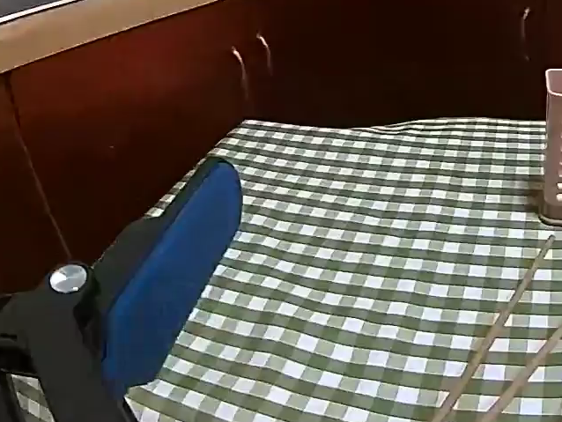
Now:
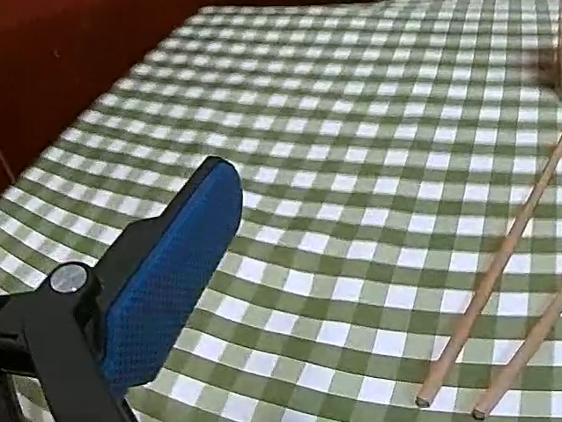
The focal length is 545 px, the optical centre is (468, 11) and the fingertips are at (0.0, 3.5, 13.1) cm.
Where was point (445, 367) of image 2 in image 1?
[445, 412]
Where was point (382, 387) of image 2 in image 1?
out of view
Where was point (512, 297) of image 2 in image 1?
[494, 368]
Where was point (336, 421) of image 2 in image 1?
out of view
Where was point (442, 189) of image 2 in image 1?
[447, 290]
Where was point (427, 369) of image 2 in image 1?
[433, 412]
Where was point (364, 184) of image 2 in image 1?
[389, 283]
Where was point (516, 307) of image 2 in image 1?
[497, 375]
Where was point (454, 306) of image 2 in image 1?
[453, 372]
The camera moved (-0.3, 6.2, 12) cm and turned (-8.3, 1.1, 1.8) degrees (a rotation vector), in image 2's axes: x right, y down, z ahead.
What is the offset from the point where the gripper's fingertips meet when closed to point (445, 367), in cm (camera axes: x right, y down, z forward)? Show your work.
Same point in image 1: (445, 412)
Lens distortion: too large to triangulate
Depth by eye: about 21.6 cm
Right of the camera: about -1.0 cm
Down from the camera: about 16.8 cm
Offset = (right, down, depth) - fingertips = (-1.0, 16.8, 21.6) - (0.0, 3.5, 13.1) = (-1.0, 13.3, 8.5) cm
Between the fingers? no
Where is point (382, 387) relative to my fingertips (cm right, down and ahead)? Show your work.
Same point in image 1: out of view, so can't triangulate
Depth by eye: about 20.6 cm
Right of the camera: about -4.0 cm
Down from the camera: about 17.4 cm
Offset = (right, down, depth) - fingertips = (-4.0, 17.4, 20.6) - (0.0, 3.5, 13.1) = (-4.0, 13.9, 7.5) cm
Between the fingers? no
